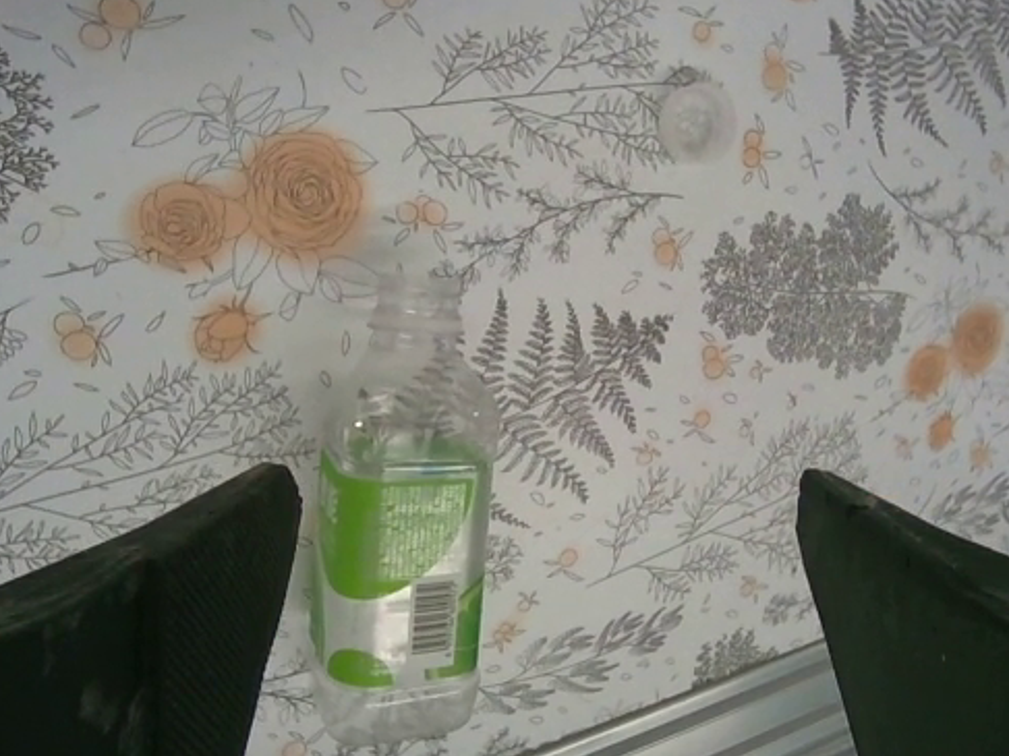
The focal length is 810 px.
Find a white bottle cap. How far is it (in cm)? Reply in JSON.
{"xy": [695, 131], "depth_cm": 35.0}
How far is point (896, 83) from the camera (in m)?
0.393
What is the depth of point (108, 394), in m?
0.272
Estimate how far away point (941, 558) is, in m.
0.099
